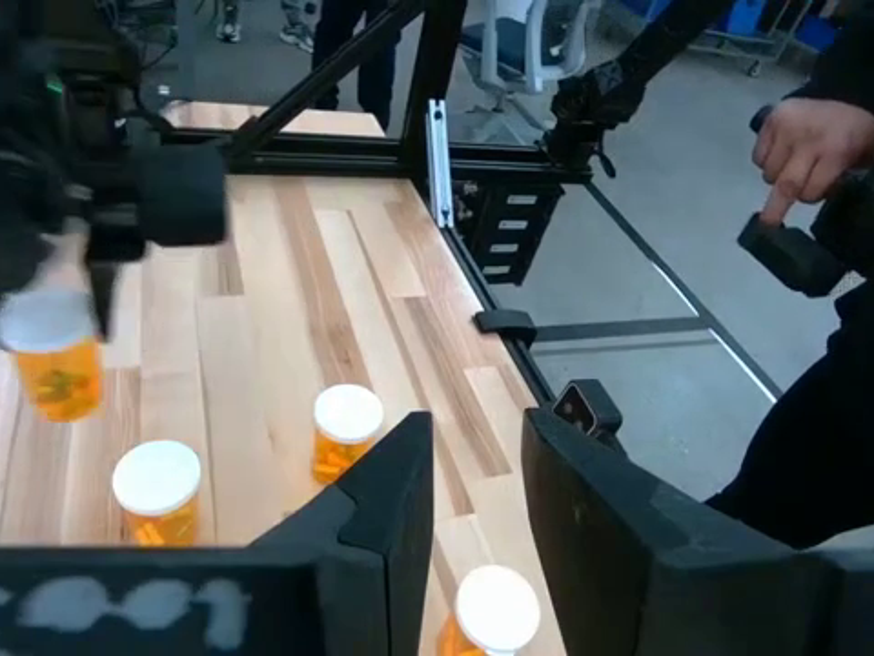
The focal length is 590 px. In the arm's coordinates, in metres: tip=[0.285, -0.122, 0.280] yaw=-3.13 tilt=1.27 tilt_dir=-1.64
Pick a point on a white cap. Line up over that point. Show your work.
White cap: pixel (157, 471)
Going straight down, the gripper lands: below the image
Error right in the image: about -0.118 m
Error up in the image: about 0.137 m
Image right, in the arm's axes = (cos(yaw), sin(yaw)) = (cos(-3.13), sin(-3.13)) = (-1.000, -0.012)
Image up, in the arm's axes = (-sin(yaw), cos(yaw)) = (0.012, -1.000)
Move = error right * image right + error up * image up = -0.118 * (-1.000, -0.012) + 0.137 * (0.012, -1.000) = (0.120, -0.136) m
Target = tip + move = (0.285, -0.122) + (0.120, -0.136) = (0.405, -0.258) m
Distance to move = sqrt(0.120^2 + (-0.136)^2) = 0.181 m
Lined up already (within 0.02 m)? 0.181 >= 0.02, so no
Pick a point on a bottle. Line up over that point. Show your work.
Bottle: pixel (492, 622)
Going straight down, the gripper lands: below the image
Error right in the image: about 0.073 m
Error up in the image: about 0.076 m
Image right, in the arm's axes = (cos(yaw), sin(yaw)) = (cos(-3.13), sin(-3.13)) = (-1.000, -0.012)
Image up, in the arm's axes = (-sin(yaw), cos(yaw)) = (0.012, -1.000)
Move = error right * image right + error up * image up = 0.073 * (-1.000, -0.012) + 0.076 * (0.012, -1.000) = (-0.072, -0.077) m
Target = tip + move = (0.285, -0.122) + (-0.072, -0.077) = (0.213, -0.199) m
Distance to move = sqrt((-0.072)^2 + (-0.077)^2) = 0.105 m
Lined up already (within 0.02 m)? 0.105 >= 0.02, so no
